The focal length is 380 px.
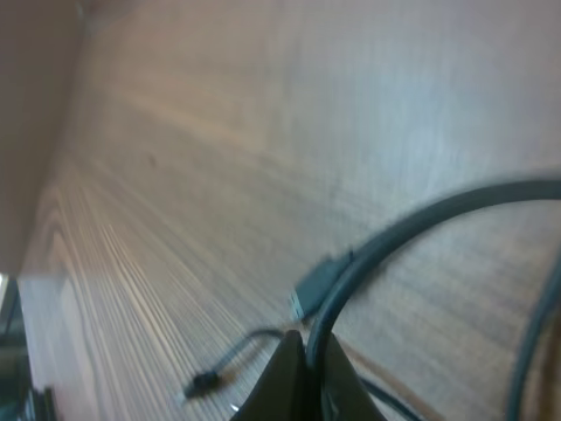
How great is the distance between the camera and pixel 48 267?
23.34 inches

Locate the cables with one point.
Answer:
(466, 202)

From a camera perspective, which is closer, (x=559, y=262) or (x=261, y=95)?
(x=559, y=262)

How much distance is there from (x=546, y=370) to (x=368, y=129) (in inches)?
4.26

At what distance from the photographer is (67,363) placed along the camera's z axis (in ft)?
1.441

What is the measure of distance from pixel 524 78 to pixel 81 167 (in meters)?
0.550

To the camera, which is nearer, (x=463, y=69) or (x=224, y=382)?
(x=463, y=69)

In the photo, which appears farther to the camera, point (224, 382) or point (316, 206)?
point (224, 382)

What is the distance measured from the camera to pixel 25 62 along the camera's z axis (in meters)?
0.680

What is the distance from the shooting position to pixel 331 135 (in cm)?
17.9

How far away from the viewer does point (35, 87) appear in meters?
0.699

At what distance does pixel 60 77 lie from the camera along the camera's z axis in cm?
71.2

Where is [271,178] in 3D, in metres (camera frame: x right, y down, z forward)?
(-0.004, -0.018, 0.209)

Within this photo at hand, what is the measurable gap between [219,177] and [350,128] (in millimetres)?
110

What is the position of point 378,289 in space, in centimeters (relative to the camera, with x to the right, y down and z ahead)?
(3.8, 3.1, 14.6)

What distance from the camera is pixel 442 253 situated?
5.03 inches

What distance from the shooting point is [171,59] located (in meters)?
0.355

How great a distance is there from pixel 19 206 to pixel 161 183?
1.901 ft
